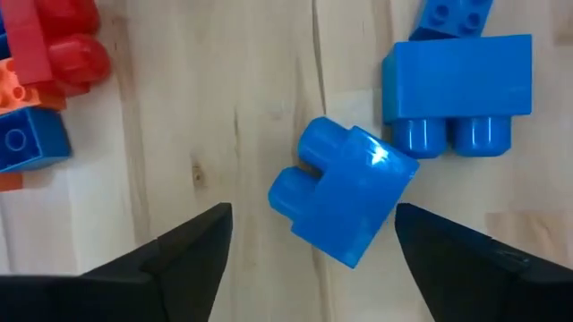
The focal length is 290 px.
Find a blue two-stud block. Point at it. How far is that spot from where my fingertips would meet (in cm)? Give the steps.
Where the fingertips would meet: pixel (316, 214), depth ≈ 11.0 cm
Blue two-stud block: pixel (345, 191), depth ≈ 14.5 cm
Forward = object depth − fingertip depth = 14.5 − 11.0 = 3.5 cm
Right of the fingertips ≈ 1.8 cm
Down from the fingertips ≈ -0.5 cm
Total distance = √(forward² + right² + down²) = √(3.5² + 1.8² + (-0.5)²) = 4.0 cm
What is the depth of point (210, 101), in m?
0.183
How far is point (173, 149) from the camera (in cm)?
18.6
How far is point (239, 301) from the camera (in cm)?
18.5
